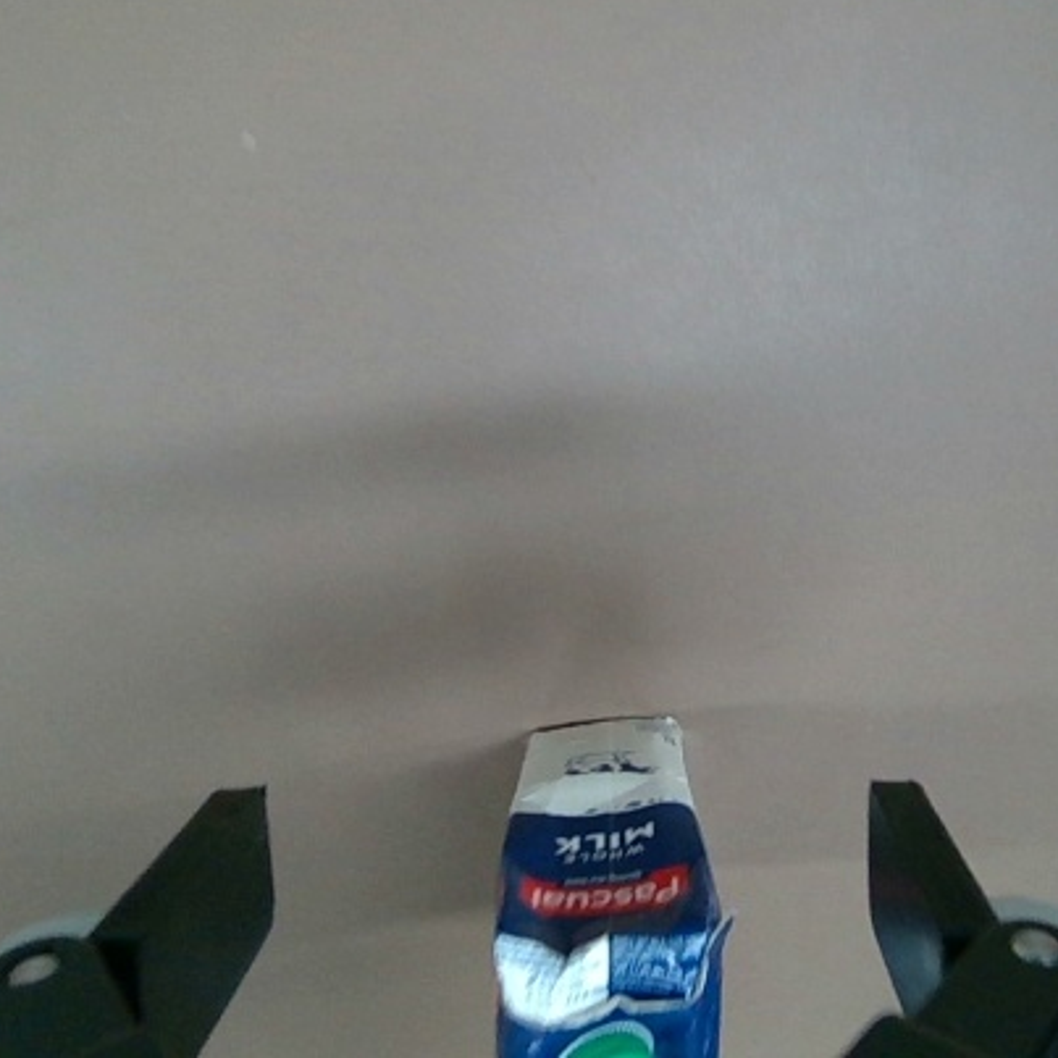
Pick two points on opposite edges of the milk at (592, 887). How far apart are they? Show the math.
True span ≈ 7.0 cm
Opposite edges: (502, 887), (715, 887)
Span in pixels = 715 - 502 = 213 px
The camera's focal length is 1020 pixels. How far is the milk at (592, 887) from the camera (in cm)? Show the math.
Depth = focal length × true span / span in pixels = 1020 × 7.0 / 213 = 33.5 cm
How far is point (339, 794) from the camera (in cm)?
49.9
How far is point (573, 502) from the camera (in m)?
0.486
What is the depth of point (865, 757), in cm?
49.9
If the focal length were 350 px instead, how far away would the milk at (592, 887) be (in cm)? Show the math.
Depth = focal length × true span / span in pixels = 350 × 7.0 / 213 = 11.5 cm
